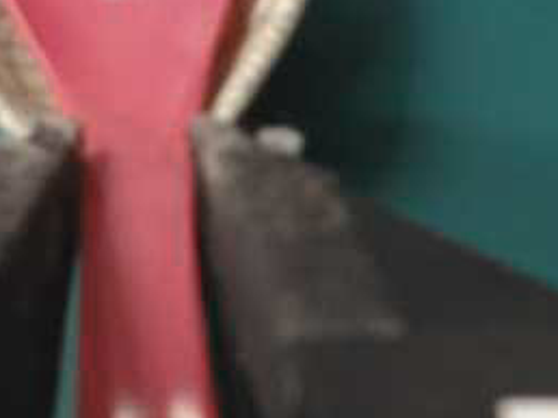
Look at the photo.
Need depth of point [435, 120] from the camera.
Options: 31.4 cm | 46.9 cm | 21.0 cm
21.0 cm

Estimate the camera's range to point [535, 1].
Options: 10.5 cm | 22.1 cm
22.1 cm

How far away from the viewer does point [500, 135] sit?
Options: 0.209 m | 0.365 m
0.209 m

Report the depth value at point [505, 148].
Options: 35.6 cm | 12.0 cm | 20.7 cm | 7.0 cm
20.7 cm

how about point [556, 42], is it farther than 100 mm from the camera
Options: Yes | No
Yes

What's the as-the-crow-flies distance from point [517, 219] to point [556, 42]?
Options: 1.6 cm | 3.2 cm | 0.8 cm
3.2 cm

